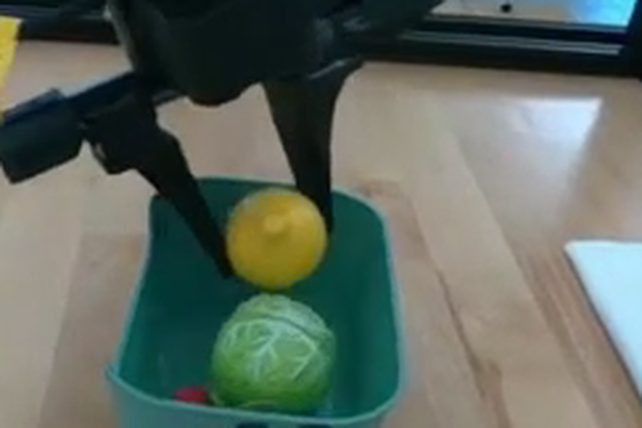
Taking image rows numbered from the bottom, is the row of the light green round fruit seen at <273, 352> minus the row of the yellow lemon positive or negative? negative
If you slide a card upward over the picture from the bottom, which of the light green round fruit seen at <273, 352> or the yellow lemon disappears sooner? the light green round fruit
